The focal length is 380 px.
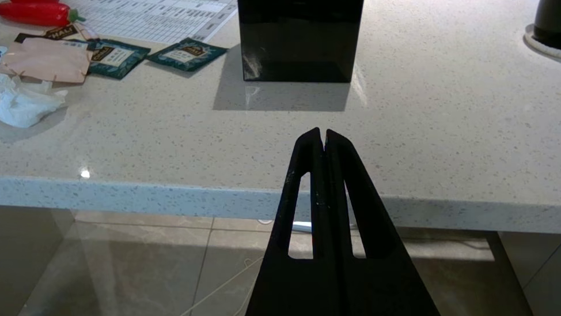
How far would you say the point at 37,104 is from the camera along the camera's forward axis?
389 mm

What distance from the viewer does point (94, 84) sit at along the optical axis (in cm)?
46.4

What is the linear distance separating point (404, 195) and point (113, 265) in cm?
117.0

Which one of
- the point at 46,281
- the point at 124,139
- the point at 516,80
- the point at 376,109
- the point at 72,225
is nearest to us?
the point at 124,139

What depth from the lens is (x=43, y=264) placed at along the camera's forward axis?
1.23m

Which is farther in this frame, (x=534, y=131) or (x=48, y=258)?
(x=48, y=258)

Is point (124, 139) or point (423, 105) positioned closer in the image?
point (124, 139)

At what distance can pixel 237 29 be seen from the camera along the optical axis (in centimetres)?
58.8

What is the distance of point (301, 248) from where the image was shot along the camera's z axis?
124.7cm

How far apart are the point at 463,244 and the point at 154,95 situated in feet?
3.92

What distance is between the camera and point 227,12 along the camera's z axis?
0.64 metres

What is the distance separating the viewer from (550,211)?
1.062 feet

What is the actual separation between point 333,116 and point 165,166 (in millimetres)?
186

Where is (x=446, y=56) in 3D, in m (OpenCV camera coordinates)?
(0.233, -0.142, 0.525)

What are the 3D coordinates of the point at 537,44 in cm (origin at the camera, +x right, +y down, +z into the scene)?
(38.0, -16.8, 54.6)

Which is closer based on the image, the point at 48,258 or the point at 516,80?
the point at 516,80

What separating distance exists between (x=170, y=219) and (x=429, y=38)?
3.605 ft

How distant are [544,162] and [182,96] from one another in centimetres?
38.9

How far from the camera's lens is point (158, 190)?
0.34m

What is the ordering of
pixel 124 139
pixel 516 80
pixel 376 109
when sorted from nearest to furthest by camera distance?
1. pixel 124 139
2. pixel 376 109
3. pixel 516 80

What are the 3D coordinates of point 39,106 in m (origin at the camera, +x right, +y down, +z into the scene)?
(-0.246, -0.053, 0.392)

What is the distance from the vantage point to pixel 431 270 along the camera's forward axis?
1209mm

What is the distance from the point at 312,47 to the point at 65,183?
11.37 inches
